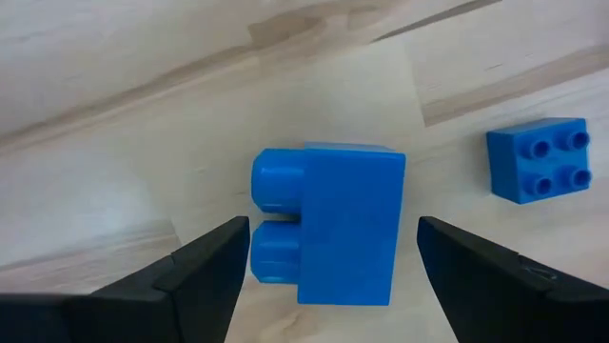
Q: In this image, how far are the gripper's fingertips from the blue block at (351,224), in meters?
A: 0.011
